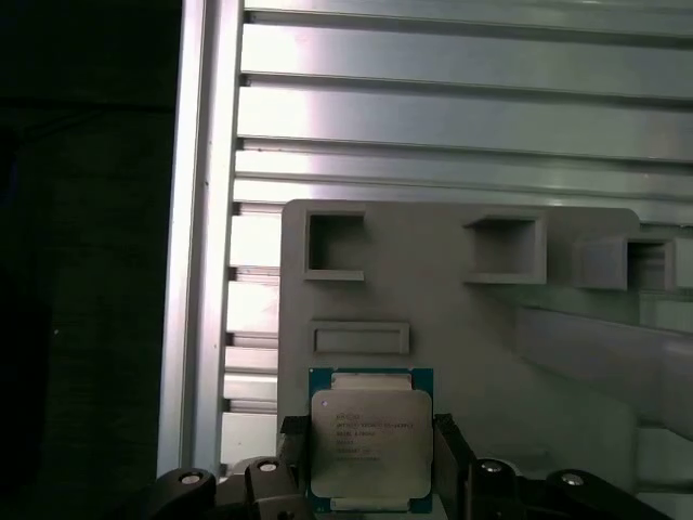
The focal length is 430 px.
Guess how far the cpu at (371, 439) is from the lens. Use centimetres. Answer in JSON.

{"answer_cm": 14.9}

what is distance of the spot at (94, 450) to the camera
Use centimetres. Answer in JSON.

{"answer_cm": 107.2}

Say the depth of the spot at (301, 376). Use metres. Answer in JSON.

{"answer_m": 0.253}

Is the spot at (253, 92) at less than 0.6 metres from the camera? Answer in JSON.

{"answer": true}

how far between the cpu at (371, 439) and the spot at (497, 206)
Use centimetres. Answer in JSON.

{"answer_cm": 16.6}

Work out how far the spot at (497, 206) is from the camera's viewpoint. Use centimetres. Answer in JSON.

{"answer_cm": 25.8}

